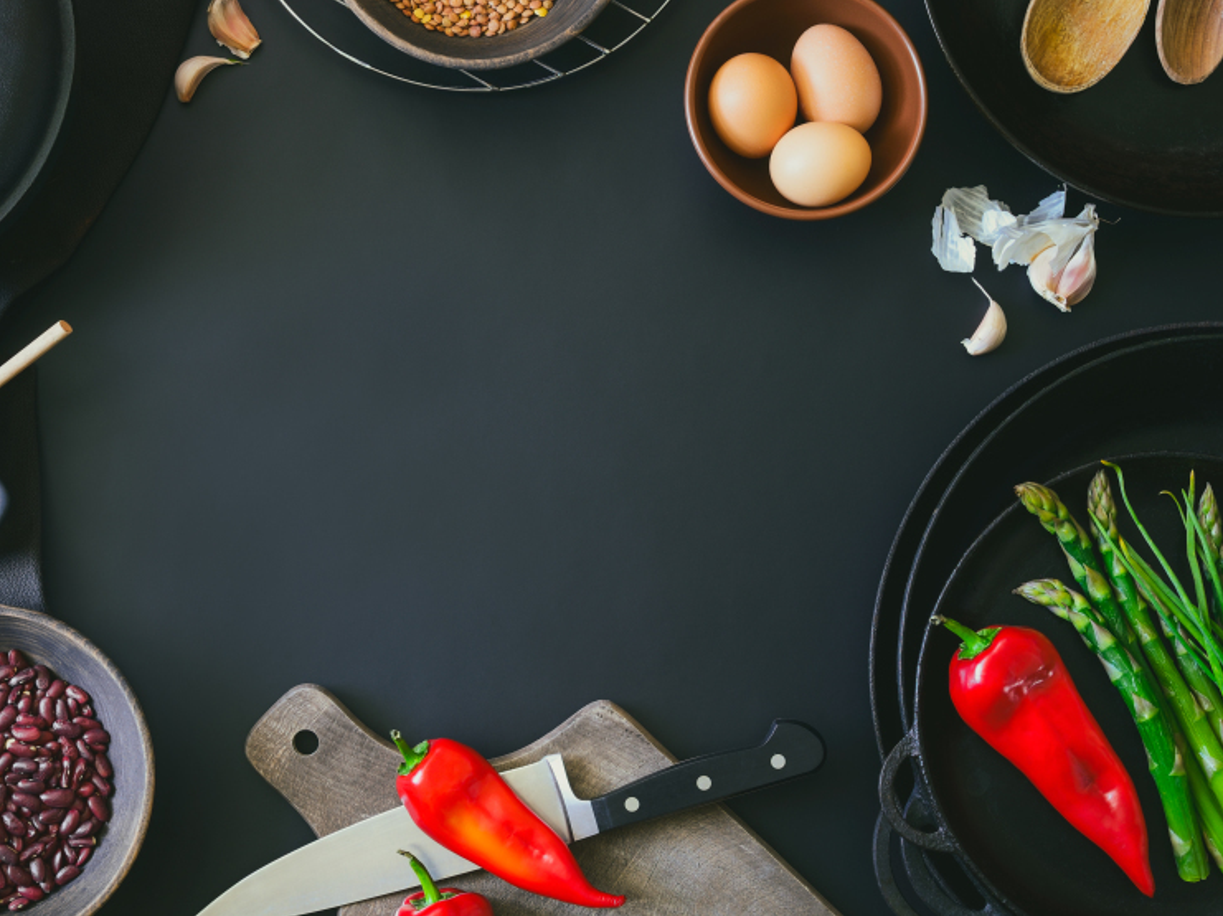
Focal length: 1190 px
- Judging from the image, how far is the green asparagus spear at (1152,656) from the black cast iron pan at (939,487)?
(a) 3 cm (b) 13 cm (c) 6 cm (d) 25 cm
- b
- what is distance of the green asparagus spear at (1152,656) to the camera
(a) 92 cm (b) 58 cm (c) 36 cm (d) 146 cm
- b
